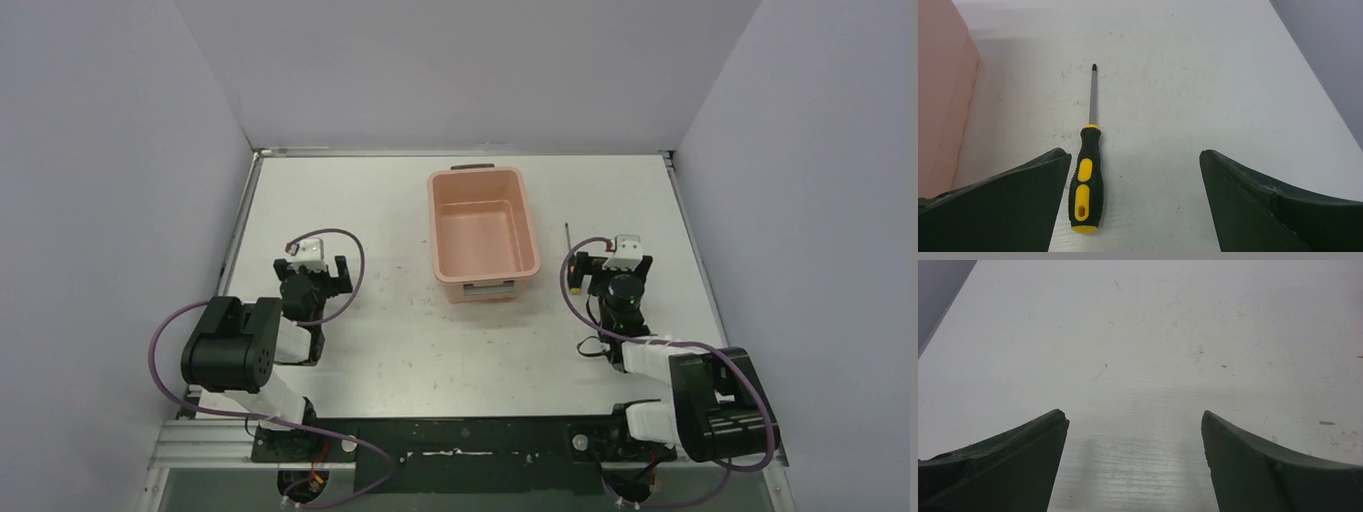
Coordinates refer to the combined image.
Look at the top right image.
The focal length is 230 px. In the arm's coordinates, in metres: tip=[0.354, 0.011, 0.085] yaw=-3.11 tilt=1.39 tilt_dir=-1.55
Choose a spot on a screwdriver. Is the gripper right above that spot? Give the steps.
Screwdriver: at (1089, 149)
Spot straight below the gripper: (1132, 187)
Error right in the image ≈ -0.042 m
Error up in the image ≈ 0.031 m
Image right, in the arm's axes = (cos(yaw), sin(yaw)) = (cos(-3.11), sin(-3.11)) = (-1.000, -0.032)
Image up, in the arm's axes = (-sin(yaw), cos(yaw)) = (0.032, -1.000)
Move = error right × image right + error up × image up = -0.042 × (-1.000, -0.032) + 0.031 × (0.032, -1.000) = (0.043, -0.030) m
New position = tip + move = (0.354, 0.011) + (0.043, -0.030) = (0.397, -0.019) m
Distance to move = √(0.043² + (-0.030)²) = 0.052 m
Lined up (within 0.02 m)? 0.052 ≥ 0.02, so no
